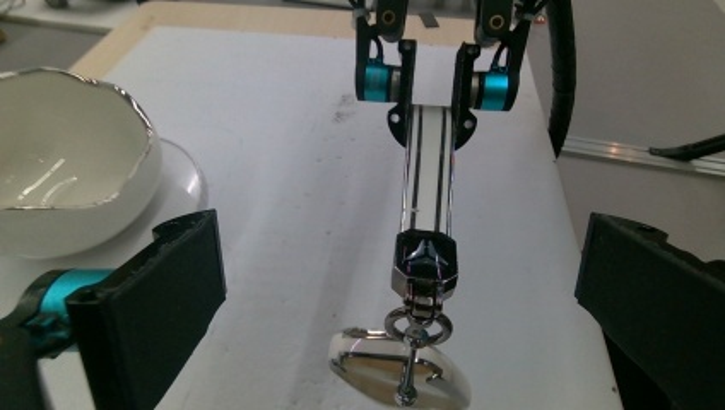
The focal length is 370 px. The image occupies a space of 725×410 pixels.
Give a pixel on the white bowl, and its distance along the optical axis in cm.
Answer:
[58,171], 29.2 cm

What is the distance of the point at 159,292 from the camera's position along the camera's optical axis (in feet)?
0.216

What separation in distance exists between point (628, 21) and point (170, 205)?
6.390 ft

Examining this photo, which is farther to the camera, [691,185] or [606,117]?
[606,117]

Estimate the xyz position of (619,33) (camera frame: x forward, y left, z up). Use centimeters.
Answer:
(156.0, -109.0, 73.0)

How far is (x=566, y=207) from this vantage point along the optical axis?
32.0cm

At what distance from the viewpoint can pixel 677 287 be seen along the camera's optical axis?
6.7 cm

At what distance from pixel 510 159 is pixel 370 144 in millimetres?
135

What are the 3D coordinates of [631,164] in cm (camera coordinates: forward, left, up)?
(121.8, -89.0, 13.3)

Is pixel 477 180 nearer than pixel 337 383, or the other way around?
pixel 337 383

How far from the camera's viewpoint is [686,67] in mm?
1499

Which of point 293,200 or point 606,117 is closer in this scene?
point 293,200

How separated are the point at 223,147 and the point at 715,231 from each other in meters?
1.356

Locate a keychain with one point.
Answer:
[424,257]

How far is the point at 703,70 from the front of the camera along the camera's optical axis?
1.488 m

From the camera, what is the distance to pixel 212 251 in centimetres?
8.6

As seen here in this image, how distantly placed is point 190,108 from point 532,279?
369 mm

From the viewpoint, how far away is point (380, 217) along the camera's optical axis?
311 mm

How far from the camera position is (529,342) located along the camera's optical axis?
0.248m
